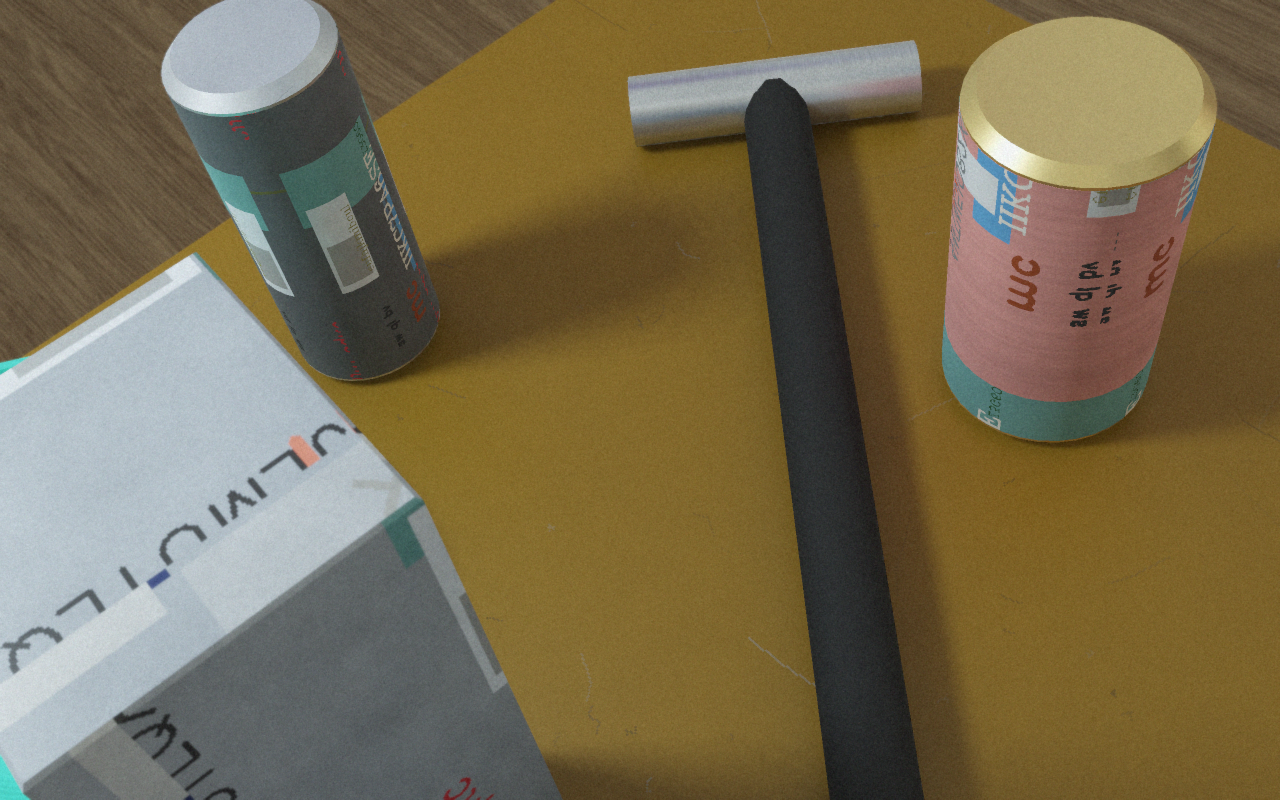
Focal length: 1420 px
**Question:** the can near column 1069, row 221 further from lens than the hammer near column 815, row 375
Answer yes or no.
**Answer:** no

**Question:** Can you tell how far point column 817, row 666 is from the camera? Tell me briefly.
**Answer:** Maybe 40.0 cm.

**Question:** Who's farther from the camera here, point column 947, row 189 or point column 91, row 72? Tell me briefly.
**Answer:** Point column 91, row 72, by depth.

